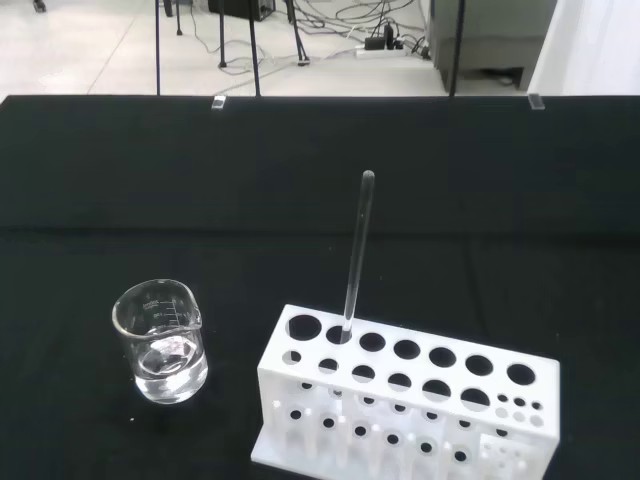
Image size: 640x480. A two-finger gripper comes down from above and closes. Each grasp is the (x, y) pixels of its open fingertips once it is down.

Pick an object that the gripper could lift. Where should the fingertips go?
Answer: [[106, 343], [209, 312]]

